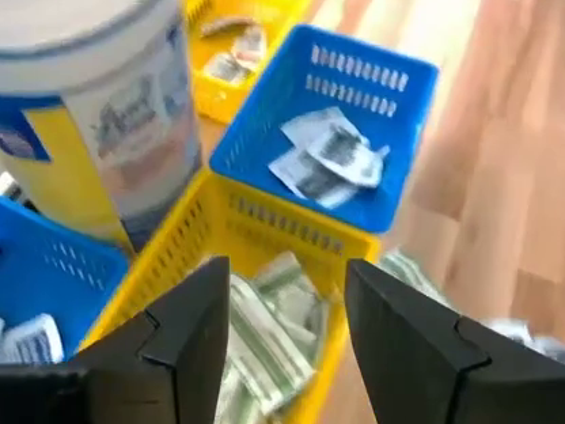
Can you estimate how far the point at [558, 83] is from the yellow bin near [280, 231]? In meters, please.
0.307 m

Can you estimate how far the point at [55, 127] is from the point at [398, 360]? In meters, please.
0.148 m

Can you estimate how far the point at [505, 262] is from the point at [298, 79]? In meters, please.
0.207 m

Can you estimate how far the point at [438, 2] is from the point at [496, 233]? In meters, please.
0.263 m

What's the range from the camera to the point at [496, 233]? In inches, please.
12.6 in

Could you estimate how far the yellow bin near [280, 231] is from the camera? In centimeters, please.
27.3 cm

